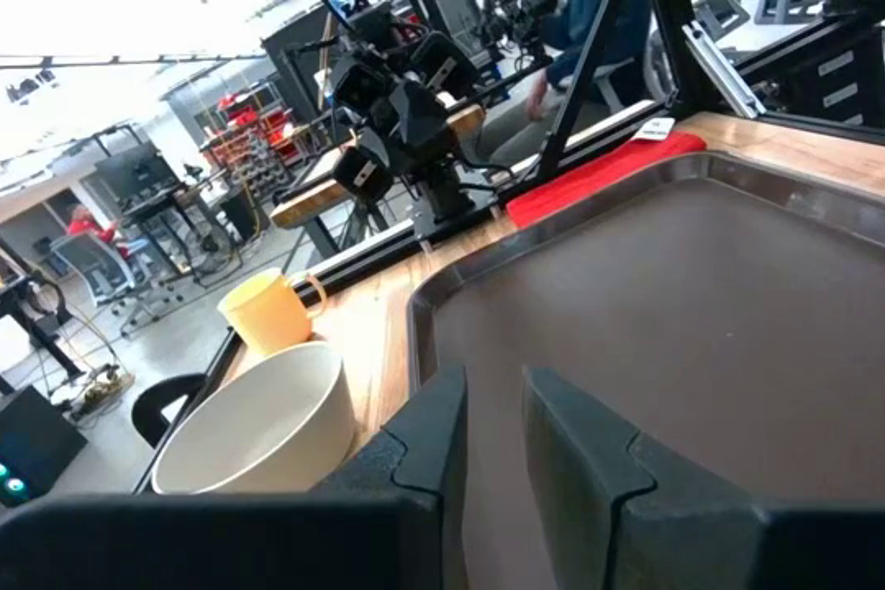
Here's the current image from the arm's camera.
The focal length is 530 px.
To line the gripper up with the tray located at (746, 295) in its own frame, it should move 19 centimeters right and 7 centimeters down.
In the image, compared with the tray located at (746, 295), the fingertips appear lower.
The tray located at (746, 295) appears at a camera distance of 36 centimeters.
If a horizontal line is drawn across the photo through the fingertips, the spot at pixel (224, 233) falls above it.
